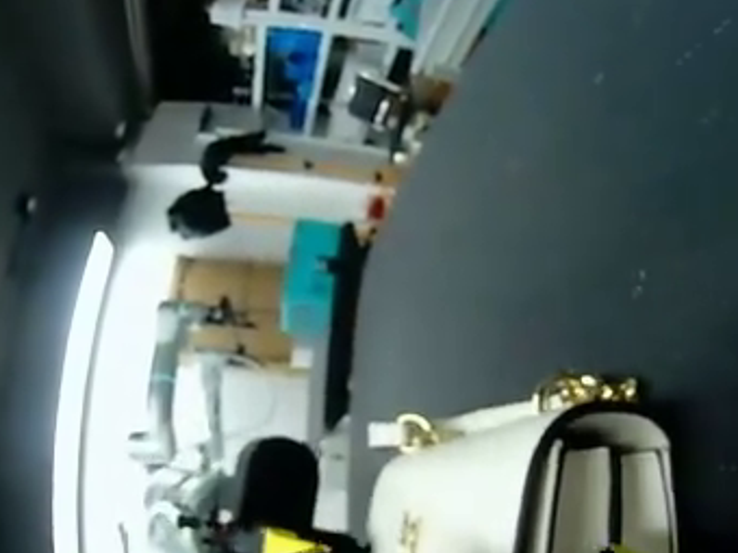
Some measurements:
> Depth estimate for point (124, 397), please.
Maybe 2892 mm.
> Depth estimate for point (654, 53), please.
Maybe 146 mm.
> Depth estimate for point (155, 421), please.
Maybe 1213 mm.
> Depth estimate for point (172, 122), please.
Maybe 3659 mm.
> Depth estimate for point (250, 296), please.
Maybe 3306 mm.
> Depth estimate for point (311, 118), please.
Maybe 3531 mm.
